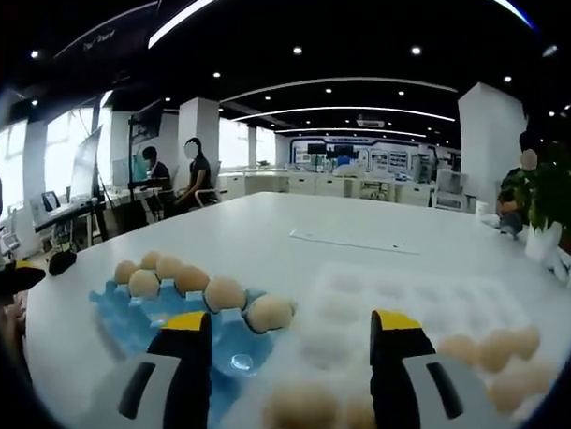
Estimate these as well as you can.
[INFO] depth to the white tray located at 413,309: 15 cm.
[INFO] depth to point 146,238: 44 cm.
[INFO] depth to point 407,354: 6 cm.
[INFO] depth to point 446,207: 197 cm.
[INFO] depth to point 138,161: 132 cm.
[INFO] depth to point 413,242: 40 cm.
